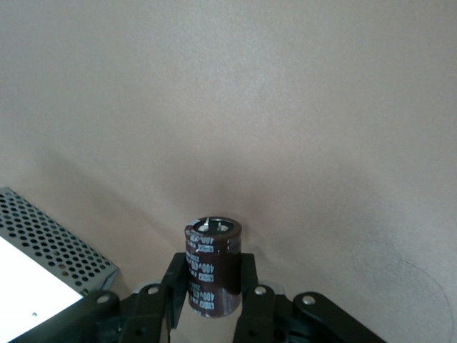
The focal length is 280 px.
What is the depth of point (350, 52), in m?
0.160
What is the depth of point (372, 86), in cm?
16.1
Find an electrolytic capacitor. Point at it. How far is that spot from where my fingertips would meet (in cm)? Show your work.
Where the fingertips would meet: at (213, 279), depth ≈ 16.4 cm
Electrolytic capacitor: at (212, 264), depth ≈ 13.7 cm
Forward = object depth - fingertip depth = 13.7 - 16.4 = -2.7 cm
Right of the fingertips ≈ 0.1 cm
Down from the fingertips ≈ -1.7 cm
Total distance = √(forward² + right² + down²) = √((-2.7)² + 0.1² + (-1.7)²) = 3.2 cm
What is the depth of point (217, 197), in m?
0.182
